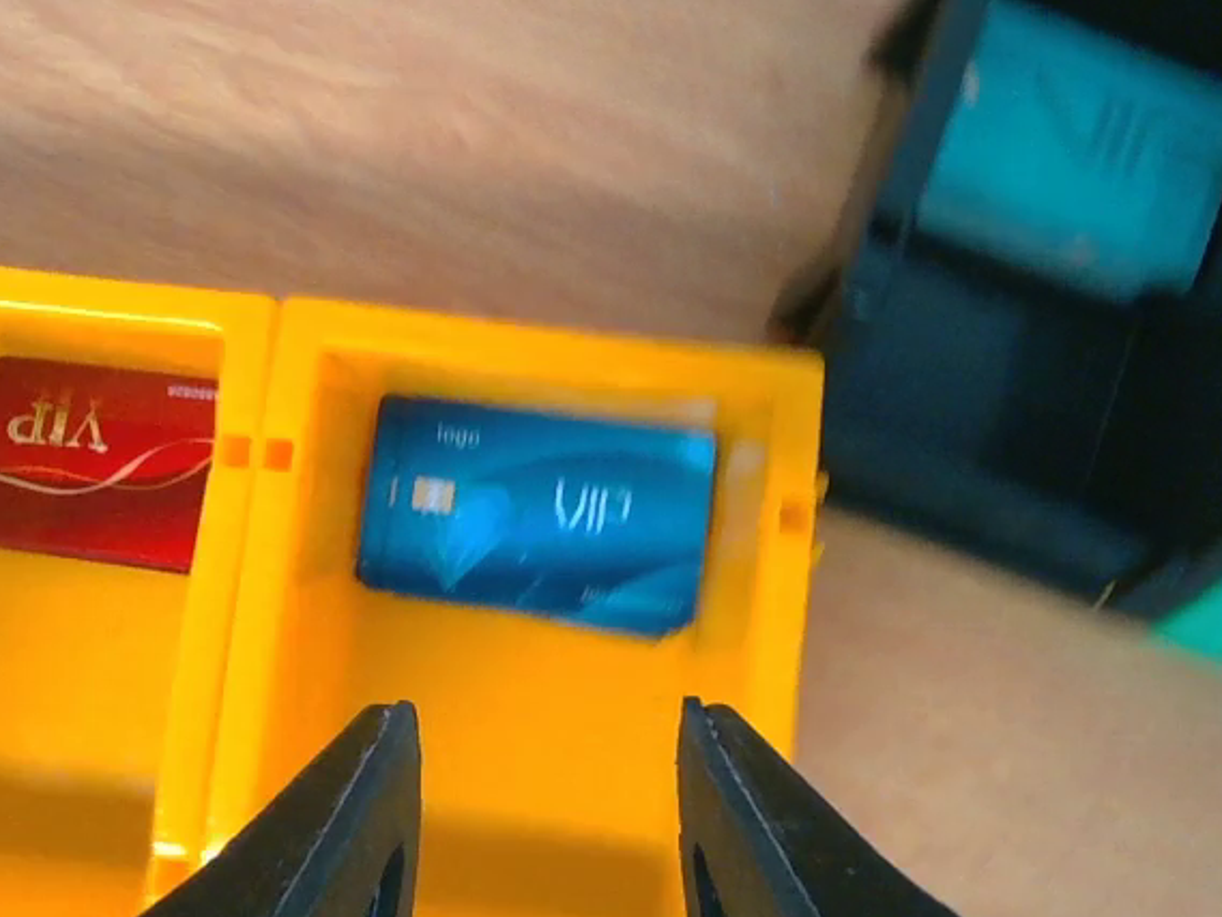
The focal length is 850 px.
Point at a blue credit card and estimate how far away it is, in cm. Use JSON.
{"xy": [522, 510], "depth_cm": 23.1}
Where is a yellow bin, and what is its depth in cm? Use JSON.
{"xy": [546, 718], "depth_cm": 24.8}
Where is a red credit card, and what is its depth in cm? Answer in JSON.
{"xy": [89, 464], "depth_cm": 24.1}
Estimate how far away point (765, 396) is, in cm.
18.6
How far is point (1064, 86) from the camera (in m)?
0.240
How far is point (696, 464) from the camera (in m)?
0.232
